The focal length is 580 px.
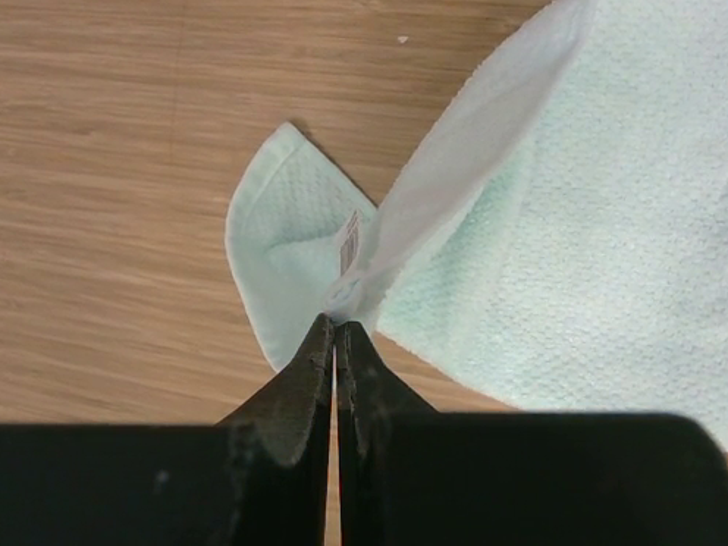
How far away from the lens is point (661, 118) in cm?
23.4

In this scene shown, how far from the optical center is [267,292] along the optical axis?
28.8 cm

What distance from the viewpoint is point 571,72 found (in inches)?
9.27

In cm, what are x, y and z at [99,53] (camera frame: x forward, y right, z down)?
(28.1, -13.3, -11.0)

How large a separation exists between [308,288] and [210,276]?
0.192 ft

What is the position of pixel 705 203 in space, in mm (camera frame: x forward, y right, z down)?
(240, 142, -29)

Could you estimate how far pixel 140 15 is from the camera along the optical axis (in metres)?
0.27

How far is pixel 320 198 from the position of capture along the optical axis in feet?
0.90

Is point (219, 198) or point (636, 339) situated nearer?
point (636, 339)

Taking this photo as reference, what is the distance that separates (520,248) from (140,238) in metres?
0.20

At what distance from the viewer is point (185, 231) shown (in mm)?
300

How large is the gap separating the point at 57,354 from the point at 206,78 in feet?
0.64

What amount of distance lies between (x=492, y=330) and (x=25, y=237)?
0.26m

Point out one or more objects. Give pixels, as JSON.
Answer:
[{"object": "small tag", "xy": [351, 241]}]

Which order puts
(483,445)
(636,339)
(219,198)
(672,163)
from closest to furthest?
(483,445) < (672,163) < (636,339) < (219,198)

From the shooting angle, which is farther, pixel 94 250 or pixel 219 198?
pixel 94 250

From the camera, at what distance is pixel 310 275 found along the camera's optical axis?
0.929ft

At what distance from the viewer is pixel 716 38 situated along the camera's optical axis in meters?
0.22
